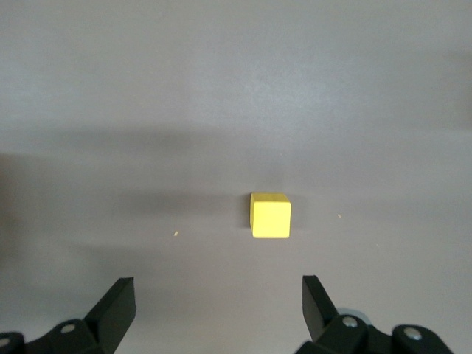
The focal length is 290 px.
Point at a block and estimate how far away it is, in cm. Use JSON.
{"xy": [271, 215], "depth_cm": 37.9}
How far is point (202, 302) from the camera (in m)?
0.45
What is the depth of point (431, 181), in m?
0.42
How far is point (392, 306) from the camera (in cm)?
46.4
